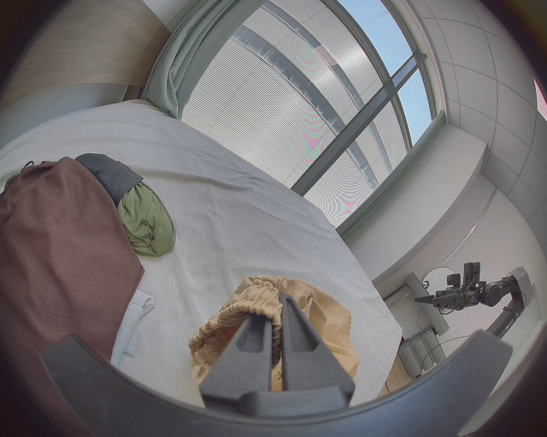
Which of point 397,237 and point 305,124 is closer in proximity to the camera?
point 305,124

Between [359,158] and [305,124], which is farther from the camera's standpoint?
[359,158]

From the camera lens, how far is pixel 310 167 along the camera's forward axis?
147.4 centimetres

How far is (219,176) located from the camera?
22.21 inches

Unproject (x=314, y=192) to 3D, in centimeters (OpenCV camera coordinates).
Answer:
(45.1, -29.3, 157.4)

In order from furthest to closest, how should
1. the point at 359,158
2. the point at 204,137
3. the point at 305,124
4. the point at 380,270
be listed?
the point at 380,270 > the point at 359,158 > the point at 305,124 > the point at 204,137

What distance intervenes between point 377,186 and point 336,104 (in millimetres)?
1254

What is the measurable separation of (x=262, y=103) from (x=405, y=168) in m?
1.983

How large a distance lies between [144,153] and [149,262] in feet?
1.165

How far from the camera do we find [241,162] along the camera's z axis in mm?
943

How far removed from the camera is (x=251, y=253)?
371 millimetres

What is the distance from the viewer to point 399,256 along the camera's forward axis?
1449 millimetres

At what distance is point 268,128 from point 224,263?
115.1 cm

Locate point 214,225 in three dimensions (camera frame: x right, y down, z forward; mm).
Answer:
(-147, 16, 352)

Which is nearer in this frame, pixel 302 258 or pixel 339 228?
pixel 302 258

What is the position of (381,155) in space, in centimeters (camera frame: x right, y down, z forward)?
(135.2, -79.6, 148.9)

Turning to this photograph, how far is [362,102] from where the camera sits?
1120mm

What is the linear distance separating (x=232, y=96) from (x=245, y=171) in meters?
0.588

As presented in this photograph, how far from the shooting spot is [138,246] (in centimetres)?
18.2

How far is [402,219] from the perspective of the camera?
1.522 m

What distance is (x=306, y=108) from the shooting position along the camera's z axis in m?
1.050

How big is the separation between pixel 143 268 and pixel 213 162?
1.912 ft

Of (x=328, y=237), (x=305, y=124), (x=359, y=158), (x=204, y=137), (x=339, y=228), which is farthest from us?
(x=339, y=228)
